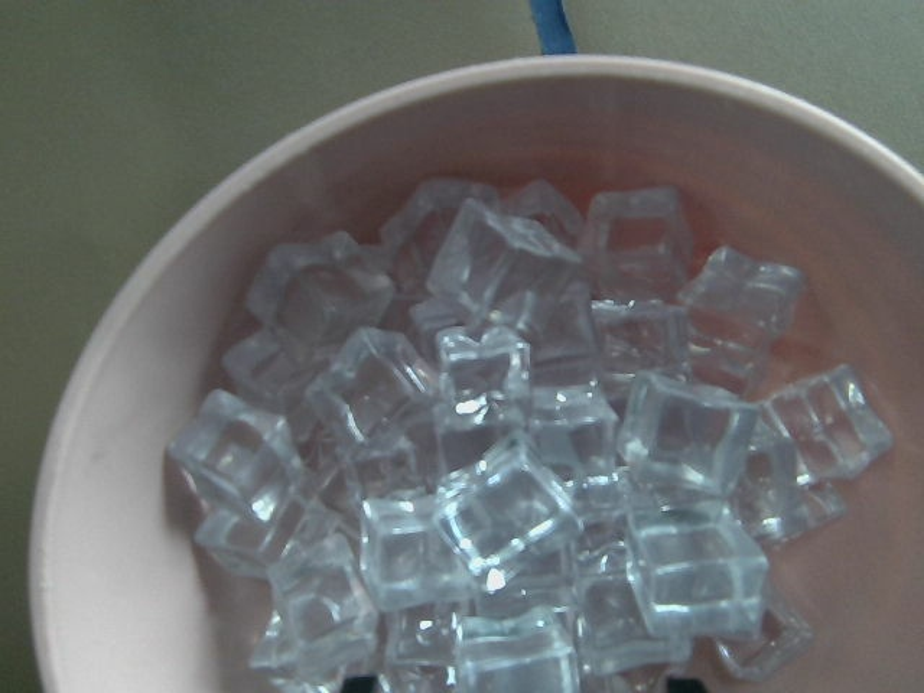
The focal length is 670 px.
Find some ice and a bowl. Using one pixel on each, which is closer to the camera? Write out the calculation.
Ice: at (637, 241), depth ≈ 16.2 cm
Bowl: at (781, 181), depth ≈ 13.4 cm
Compare the depths: 13.4 < 16.2
Closer to the camera: bowl
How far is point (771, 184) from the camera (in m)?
0.137
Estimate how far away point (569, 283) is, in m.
0.158
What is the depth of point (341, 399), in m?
0.158
